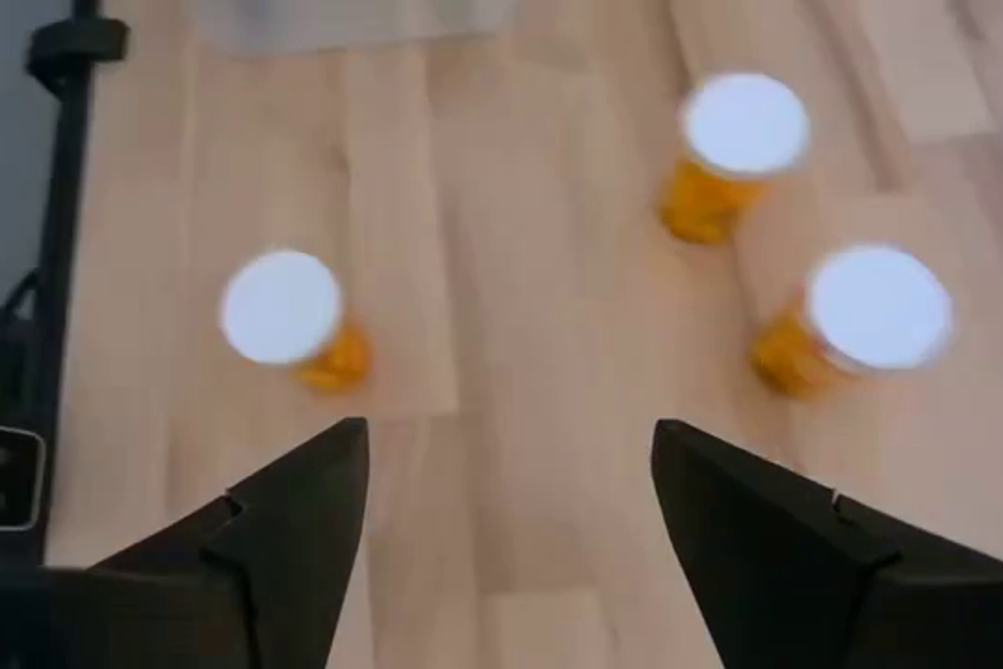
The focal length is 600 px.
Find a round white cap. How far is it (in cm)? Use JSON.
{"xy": [745, 118], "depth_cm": 22.8}
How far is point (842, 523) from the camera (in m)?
0.067
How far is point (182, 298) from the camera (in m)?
0.305
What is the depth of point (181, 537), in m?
0.063
